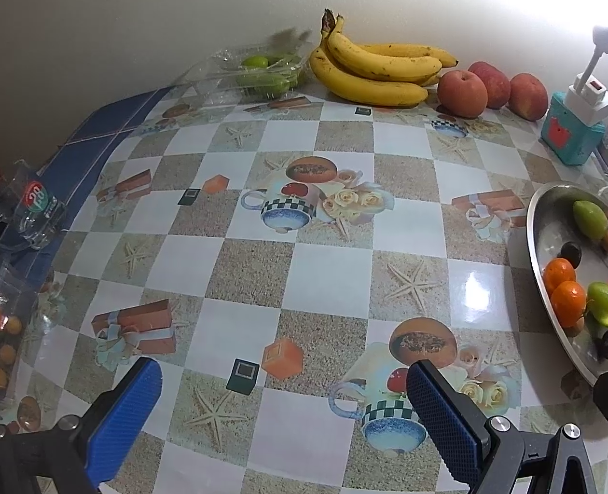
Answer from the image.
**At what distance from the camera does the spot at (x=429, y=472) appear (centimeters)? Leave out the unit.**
14.5

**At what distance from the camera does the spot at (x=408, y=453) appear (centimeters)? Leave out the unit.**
15.6

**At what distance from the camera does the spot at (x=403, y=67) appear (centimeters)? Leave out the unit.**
33.0

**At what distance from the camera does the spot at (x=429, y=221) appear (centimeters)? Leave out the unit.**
26.0

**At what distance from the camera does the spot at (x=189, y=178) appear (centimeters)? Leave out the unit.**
32.7

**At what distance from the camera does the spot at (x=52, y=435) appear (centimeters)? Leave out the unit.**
4.5

